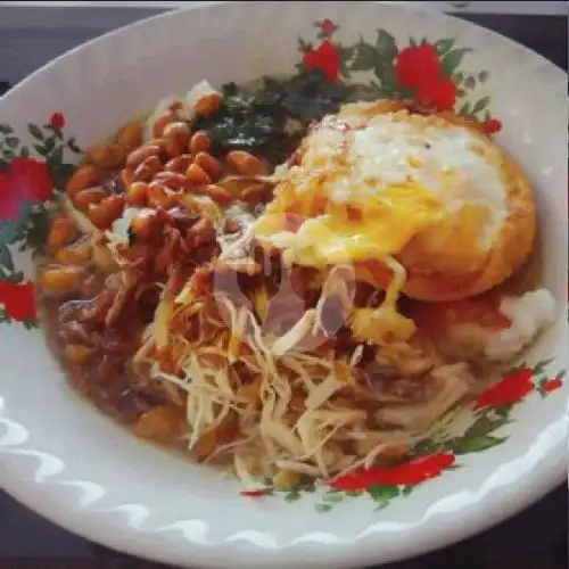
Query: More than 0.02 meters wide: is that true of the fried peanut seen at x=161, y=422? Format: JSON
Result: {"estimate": false}
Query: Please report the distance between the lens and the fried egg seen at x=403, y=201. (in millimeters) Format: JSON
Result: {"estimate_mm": 391}
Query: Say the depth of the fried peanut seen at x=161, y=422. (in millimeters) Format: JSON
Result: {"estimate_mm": 391}
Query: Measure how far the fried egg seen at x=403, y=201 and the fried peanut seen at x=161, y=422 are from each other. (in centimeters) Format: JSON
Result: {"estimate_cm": 9.3}
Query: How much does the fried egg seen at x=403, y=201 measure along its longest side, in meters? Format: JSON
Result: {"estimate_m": 0.074}
